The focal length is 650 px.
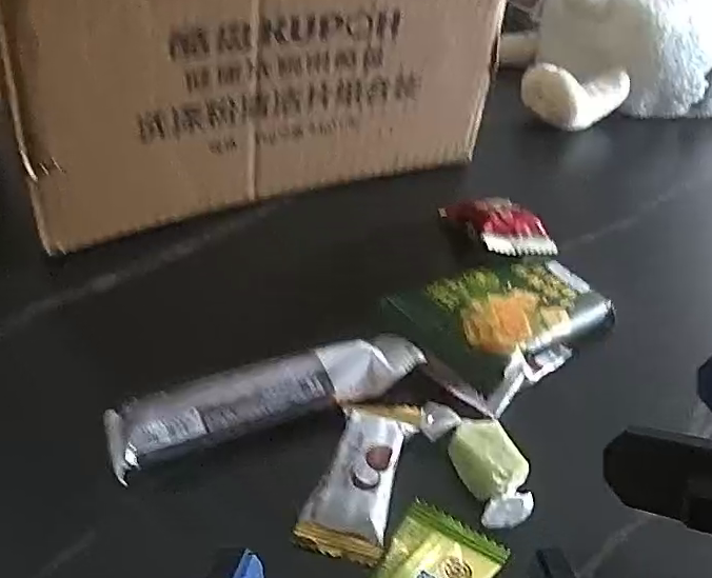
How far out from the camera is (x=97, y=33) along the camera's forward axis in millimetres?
220

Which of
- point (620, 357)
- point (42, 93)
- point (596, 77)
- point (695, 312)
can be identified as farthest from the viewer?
point (596, 77)

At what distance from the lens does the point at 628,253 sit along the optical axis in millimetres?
310

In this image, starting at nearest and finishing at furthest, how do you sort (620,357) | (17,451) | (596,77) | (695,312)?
(17,451) < (620,357) < (695,312) < (596,77)

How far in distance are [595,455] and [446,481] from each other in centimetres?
5.7

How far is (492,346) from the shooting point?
8.62 inches

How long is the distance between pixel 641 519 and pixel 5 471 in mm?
216

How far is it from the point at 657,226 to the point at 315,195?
188 mm

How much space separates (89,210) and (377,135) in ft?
0.468

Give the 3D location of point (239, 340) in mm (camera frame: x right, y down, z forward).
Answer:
(-44, 19, 242)

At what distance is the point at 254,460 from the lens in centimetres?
20.0

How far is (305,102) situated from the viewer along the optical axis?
28.8 centimetres

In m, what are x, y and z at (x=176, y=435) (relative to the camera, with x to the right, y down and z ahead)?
(-0.055, 0.043, 0.189)

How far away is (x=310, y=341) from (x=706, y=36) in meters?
0.409

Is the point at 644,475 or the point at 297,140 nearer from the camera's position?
the point at 644,475

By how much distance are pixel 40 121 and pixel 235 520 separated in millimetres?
171

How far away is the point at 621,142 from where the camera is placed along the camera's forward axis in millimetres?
417

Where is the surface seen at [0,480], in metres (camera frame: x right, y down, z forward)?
(-0.120, 0.059, 0.186)

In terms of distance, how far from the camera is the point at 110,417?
204 mm

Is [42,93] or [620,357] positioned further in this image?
[620,357]

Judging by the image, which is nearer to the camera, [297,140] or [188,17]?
[188,17]

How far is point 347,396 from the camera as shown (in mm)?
211

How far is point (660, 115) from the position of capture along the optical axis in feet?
1.503
